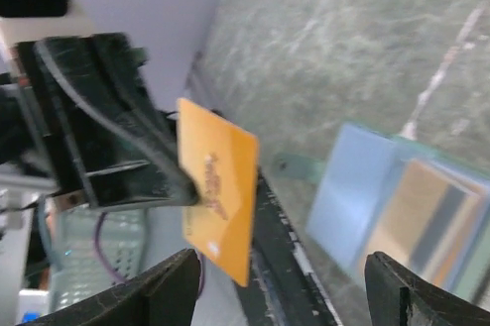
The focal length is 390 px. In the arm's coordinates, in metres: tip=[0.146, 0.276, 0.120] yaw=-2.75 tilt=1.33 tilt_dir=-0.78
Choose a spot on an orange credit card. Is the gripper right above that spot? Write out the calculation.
Orange credit card: pixel (217, 152)
Spot straight below the gripper: (467, 266)
Error right in the image ~ -0.029 m
Error up in the image ~ 0.045 m
Image right, in the arm's axes = (cos(yaw), sin(yaw)) = (cos(-2.75), sin(-2.75)) = (-0.924, -0.382)
Image up, in the arm's axes = (-sin(yaw), cos(yaw)) = (0.382, -0.924)
Move = error right * image right + error up * image up = -0.029 * (-0.924, -0.382) + 0.045 * (0.382, -0.924) = (0.044, -0.031) m
Target = tip + move = (0.146, 0.276) + (0.044, -0.031) = (0.190, 0.245) m
Length of the move = sqrt(0.044**2 + (-0.031)**2) = 0.054 m
Lined up (within 0.02 m)? 0.054 >= 0.02, so no
